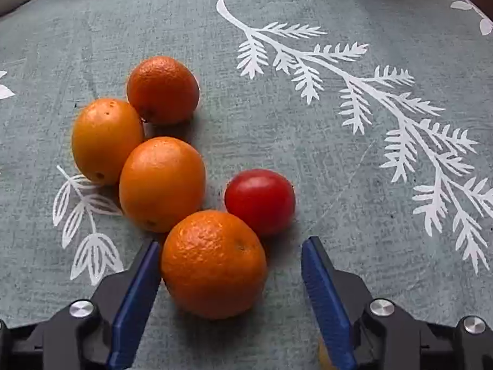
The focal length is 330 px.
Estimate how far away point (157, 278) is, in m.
0.11
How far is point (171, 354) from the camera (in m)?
0.11
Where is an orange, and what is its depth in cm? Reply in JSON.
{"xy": [212, 257], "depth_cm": 10.1}
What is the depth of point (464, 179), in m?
0.15
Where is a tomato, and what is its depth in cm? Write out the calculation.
Location: (260, 196)
Endpoints: (234, 177), (290, 221)
Size in pixels = √((290 − 234)² + (221 − 177)²) = 71 px
True size ≈ 2.9 cm
Depth = focal length × true size ÷ size in pixels = 330 × 2.9 ÷ 71 = 13.5 cm
